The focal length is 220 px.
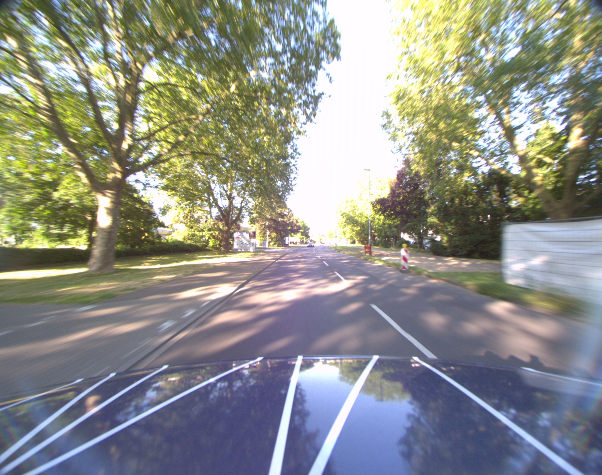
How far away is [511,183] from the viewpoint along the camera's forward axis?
1986cm

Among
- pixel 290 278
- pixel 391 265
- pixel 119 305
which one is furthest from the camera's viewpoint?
pixel 391 265

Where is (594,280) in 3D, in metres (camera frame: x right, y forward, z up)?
(5.94, 4.53, -0.88)

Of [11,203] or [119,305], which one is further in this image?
[11,203]

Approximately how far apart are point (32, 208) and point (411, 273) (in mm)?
22653

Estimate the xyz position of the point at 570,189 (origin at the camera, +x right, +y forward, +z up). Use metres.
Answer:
(14.71, 12.37, 2.58)

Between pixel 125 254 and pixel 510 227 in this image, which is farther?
pixel 125 254

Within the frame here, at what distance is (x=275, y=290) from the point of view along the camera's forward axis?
7.85m

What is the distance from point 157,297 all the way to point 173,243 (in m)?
24.1

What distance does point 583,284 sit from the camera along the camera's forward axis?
186 inches

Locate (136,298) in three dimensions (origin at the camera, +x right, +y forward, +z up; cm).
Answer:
(-481, 648, -180)

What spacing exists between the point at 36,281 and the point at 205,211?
97.3 ft

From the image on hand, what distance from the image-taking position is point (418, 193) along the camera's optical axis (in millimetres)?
33118

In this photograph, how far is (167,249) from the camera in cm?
2542

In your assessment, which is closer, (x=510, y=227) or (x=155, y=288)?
(x=510, y=227)

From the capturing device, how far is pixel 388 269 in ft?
37.1

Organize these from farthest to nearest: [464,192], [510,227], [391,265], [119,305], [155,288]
1. [464,192]
2. [391,265]
3. [155,288]
4. [510,227]
5. [119,305]

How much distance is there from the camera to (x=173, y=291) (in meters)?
7.38

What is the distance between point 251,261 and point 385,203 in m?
22.4

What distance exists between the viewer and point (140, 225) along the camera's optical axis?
75.8 ft

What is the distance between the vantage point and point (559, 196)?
15167 mm

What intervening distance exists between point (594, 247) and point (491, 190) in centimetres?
1846

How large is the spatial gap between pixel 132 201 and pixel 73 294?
51.3 feet
